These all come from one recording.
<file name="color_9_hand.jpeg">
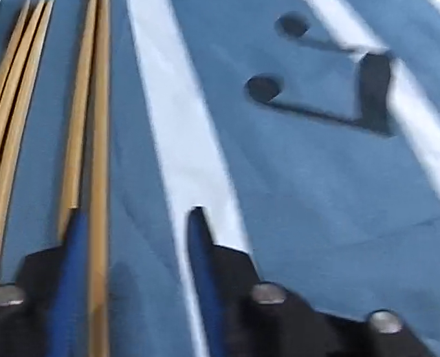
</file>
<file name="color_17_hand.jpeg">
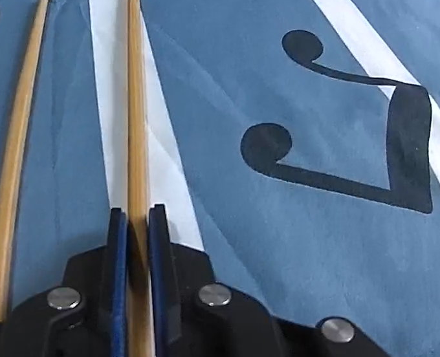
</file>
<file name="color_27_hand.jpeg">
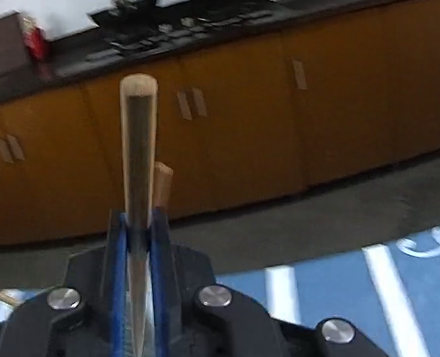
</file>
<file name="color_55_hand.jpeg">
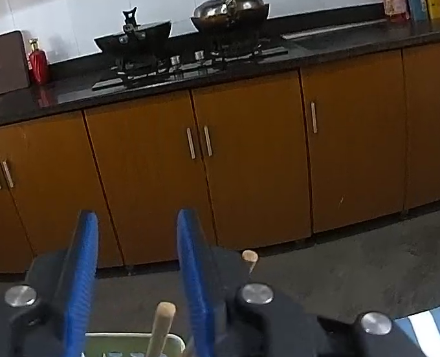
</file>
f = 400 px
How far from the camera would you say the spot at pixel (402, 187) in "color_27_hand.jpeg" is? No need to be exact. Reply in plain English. It's about 1586 mm away.
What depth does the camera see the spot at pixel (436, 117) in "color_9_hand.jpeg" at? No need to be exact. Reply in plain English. It's roughly 207 mm from the lens.
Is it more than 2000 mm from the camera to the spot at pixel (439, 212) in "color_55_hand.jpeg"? No
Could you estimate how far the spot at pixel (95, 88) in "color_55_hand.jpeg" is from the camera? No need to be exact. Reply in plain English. Looks like 1391 mm.
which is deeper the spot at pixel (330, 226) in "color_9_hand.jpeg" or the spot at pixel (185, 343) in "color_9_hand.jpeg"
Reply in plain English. The more distant is the spot at pixel (330, 226) in "color_9_hand.jpeg".
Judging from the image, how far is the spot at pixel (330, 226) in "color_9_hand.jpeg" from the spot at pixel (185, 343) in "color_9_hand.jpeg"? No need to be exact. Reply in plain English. They're about 77 mm apart.
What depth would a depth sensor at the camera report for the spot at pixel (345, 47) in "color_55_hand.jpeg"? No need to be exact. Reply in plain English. 1289 mm, roughly.
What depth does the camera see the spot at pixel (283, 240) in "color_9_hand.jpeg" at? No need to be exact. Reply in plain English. About 163 mm.
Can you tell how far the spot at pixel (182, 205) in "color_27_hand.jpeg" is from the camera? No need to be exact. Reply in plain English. The spot at pixel (182, 205) in "color_27_hand.jpeg" sits about 1649 mm away.
